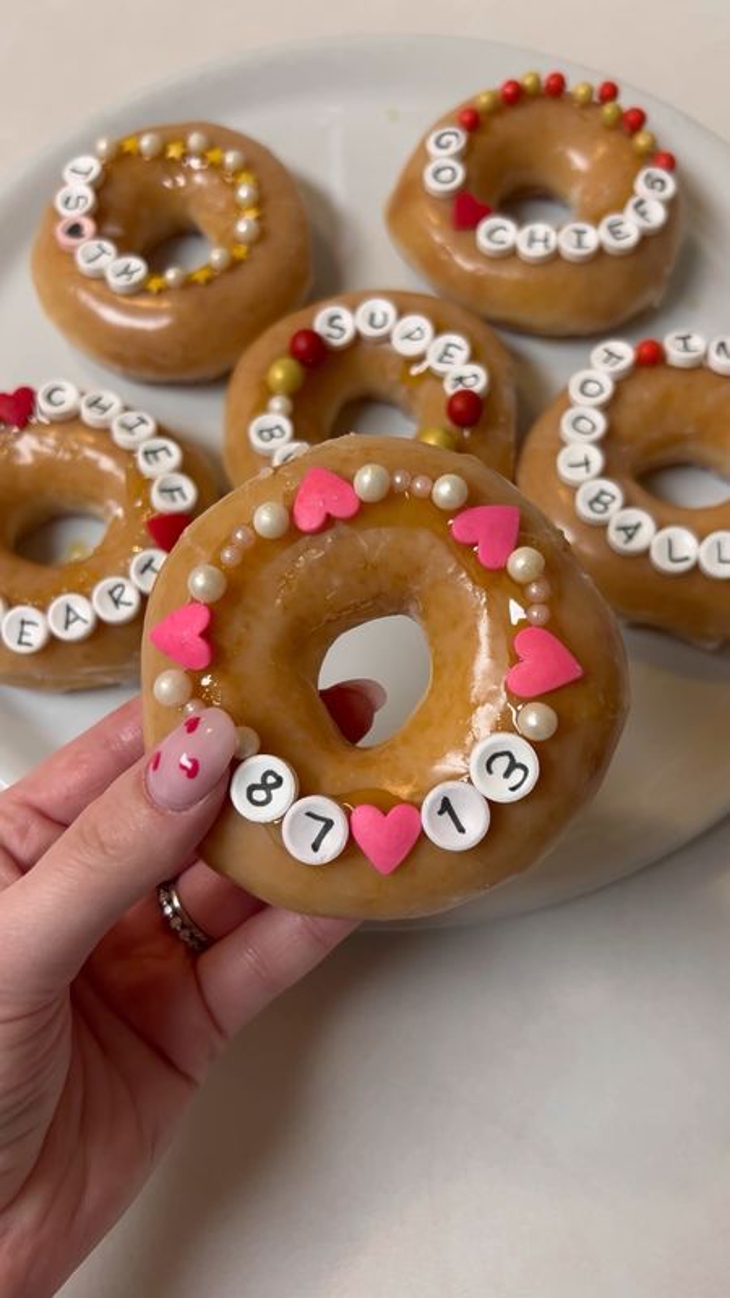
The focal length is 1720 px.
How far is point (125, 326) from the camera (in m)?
0.456
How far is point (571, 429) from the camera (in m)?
0.429
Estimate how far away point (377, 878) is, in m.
0.320
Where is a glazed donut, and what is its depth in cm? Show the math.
Pixel: (468, 717)
Edge pixels: (279, 468), (493, 883)
Span in the image = √((493 - 279)² + (883 - 468)²) = 467 px
Physical span ≈ 8.8 cm
Distance from the camera = focal length · physical span / span in the image = 1720 · 8.8 / 467 = 32.4 cm
